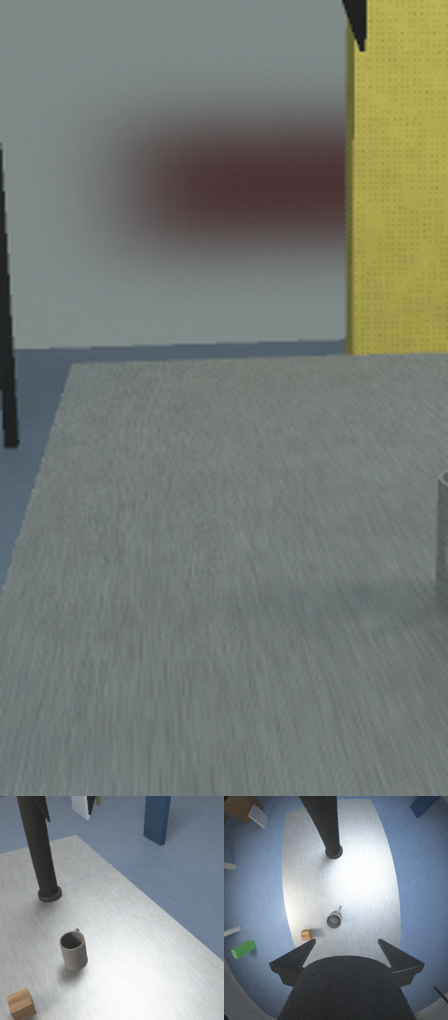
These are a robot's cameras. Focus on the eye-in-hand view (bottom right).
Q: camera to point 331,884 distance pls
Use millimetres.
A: 487 millimeters from the camera.
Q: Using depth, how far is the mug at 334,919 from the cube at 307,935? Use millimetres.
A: It's about 160 millimeters.
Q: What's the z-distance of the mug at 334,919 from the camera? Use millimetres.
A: The mug at 334,919 sits about 501 millimeters away.
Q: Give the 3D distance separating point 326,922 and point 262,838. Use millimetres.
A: I get 1904 millimeters.
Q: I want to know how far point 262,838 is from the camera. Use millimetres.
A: The camera is 1135 millimeters from point 262,838.
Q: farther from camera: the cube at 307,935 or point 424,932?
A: Point 424,932 is deeper.
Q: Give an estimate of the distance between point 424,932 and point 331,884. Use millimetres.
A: Close to 1539 millimeters.
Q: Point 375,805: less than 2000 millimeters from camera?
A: yes
